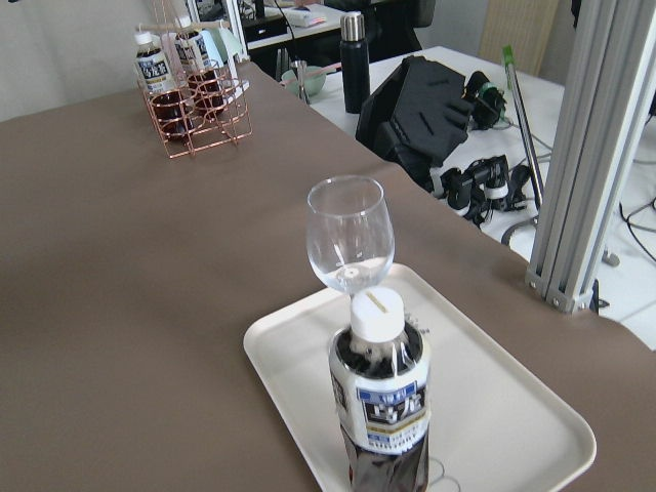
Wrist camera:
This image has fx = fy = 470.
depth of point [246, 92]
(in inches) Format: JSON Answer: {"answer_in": 47.1}
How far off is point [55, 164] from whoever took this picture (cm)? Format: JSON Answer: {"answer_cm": 98.4}
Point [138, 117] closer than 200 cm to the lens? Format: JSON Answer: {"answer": true}
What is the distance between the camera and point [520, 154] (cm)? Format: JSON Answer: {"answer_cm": 100.5}
